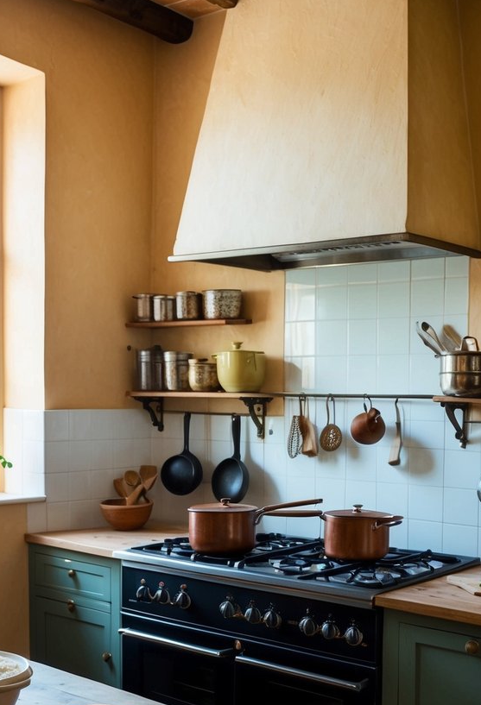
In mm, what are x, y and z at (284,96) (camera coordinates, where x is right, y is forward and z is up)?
(153, 3143, 892)

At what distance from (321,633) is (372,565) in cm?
35

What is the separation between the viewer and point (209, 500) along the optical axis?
3852 millimetres

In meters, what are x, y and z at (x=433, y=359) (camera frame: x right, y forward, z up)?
(0.69, 3.19, -0.03)

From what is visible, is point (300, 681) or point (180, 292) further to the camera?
point (180, 292)

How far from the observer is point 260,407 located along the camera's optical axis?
12.0 feet

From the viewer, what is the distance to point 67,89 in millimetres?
3779

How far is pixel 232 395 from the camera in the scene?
3529 millimetres

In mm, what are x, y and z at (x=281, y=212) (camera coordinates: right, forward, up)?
(141, 3062, 476)

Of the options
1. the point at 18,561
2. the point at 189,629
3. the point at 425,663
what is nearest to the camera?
the point at 425,663

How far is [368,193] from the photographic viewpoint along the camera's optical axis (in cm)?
283

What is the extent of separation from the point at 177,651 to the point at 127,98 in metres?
2.41

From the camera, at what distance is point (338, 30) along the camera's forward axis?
9.96ft

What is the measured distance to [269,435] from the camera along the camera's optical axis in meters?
3.66

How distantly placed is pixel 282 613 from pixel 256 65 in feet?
6.29

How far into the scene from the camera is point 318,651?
2621 millimetres

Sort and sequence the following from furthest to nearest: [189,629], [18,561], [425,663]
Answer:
[18,561] > [189,629] > [425,663]

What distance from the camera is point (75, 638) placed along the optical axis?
341 cm

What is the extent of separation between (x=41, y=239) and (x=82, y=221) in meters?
0.24

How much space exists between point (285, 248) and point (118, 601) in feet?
4.66

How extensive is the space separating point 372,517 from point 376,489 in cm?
45

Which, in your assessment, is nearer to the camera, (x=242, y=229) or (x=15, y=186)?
(x=242, y=229)

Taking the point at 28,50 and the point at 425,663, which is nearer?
the point at 425,663
